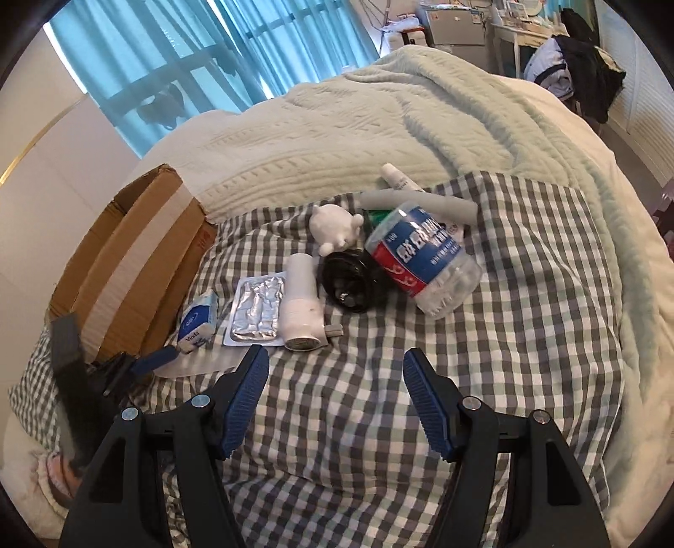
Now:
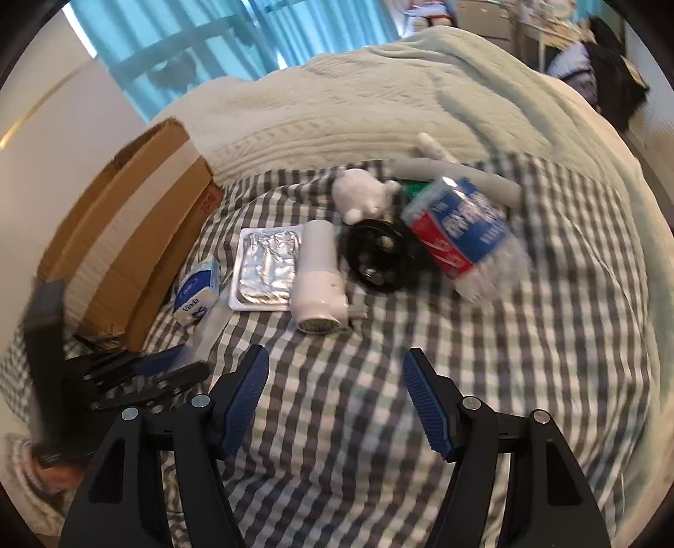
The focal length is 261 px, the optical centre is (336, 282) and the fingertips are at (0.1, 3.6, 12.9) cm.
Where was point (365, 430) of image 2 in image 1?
[344, 428]
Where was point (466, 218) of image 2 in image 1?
[414, 244]
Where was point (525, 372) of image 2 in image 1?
[484, 374]
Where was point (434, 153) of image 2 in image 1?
[398, 182]
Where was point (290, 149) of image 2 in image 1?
[272, 188]
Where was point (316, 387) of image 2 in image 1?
[302, 395]
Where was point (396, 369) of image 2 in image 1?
[369, 376]
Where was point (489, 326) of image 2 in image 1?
[450, 335]
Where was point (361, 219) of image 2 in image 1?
[331, 252]
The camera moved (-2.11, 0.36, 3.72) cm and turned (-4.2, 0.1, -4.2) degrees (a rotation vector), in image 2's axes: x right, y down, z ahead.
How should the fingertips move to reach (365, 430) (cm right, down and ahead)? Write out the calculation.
Same point in image 1: (344, 428)
Lens distortion: too large to triangulate
Estimated depth ≈ 14.6 cm
Right of the camera ≈ 1.8 cm
Down from the camera ≈ 9.4 cm
Offset = (right, down, depth) - fingertips = (1.8, 9.4, 14.6) - (0.1, 3.6, 12.9) = (1.7, 5.8, 1.7) cm
Between the fingers? no
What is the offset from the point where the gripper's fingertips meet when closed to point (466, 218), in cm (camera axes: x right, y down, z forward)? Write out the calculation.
Same point in image 1: (414, 244)
Lens distortion: too large to triangulate
Estimated depth ≈ 14.6 cm
Right of the camera ≈ 8.1 cm
Down from the camera ≈ -4.0 cm
Offset = (right, down, depth) - fingertips = (8.1, -4.0, 14.6) - (0.1, 3.6, 12.9) = (8.0, -7.6, 1.7) cm
Between the fingers? no
